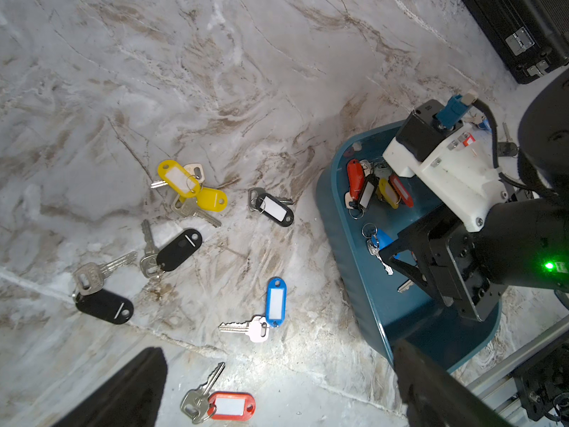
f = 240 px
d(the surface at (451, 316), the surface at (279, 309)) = 22 cm
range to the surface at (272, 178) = 28 cm
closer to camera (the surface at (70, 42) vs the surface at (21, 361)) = the surface at (21, 361)
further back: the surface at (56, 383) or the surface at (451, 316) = the surface at (451, 316)
